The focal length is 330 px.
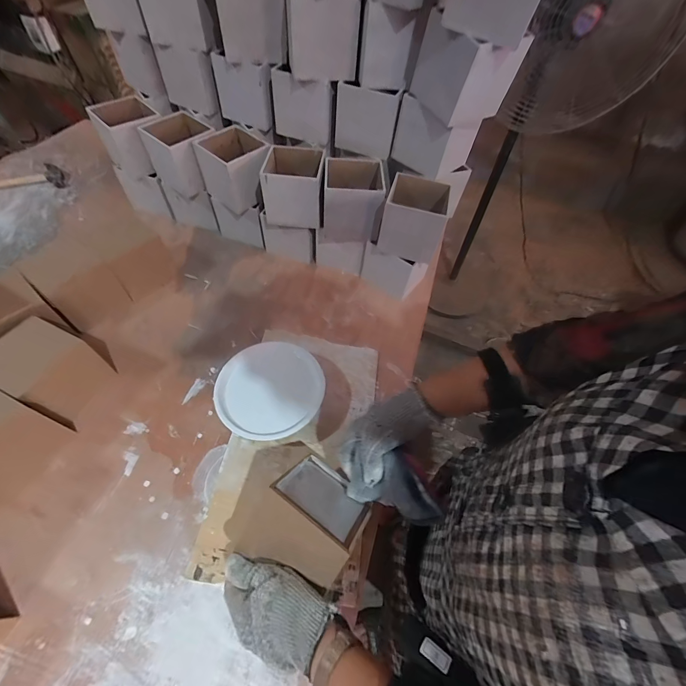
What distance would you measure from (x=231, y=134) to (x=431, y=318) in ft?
3.616

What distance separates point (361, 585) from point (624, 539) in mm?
395

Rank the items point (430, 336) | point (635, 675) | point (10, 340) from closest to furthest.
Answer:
point (635, 675), point (10, 340), point (430, 336)

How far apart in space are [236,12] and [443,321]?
1.256 meters

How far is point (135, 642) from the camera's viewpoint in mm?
404

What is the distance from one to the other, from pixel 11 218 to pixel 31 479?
700 millimetres

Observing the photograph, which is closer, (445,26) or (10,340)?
(445,26)

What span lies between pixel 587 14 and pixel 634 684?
1.206 metres

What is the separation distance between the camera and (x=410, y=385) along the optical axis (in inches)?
15.46

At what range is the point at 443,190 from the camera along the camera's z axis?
2.055ft

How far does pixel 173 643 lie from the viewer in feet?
1.328

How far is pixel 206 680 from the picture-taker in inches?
15.26

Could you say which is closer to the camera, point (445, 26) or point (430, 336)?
point (445, 26)

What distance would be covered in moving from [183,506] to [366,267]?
0.524 m

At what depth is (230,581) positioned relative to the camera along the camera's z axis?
1.178ft

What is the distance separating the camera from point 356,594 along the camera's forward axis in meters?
0.440

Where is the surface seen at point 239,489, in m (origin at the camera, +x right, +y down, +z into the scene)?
(-0.157, 0.223, 0.505)

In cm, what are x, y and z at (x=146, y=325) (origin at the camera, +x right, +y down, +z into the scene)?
(-39.2, -3.5, 66.3)

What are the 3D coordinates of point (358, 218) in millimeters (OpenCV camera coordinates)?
(30, -245, 650)

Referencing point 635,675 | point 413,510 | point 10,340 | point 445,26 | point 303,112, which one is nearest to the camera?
point 635,675

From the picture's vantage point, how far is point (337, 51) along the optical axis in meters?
0.580

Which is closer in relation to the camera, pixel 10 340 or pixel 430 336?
pixel 10 340

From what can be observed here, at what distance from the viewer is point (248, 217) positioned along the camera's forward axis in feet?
2.479
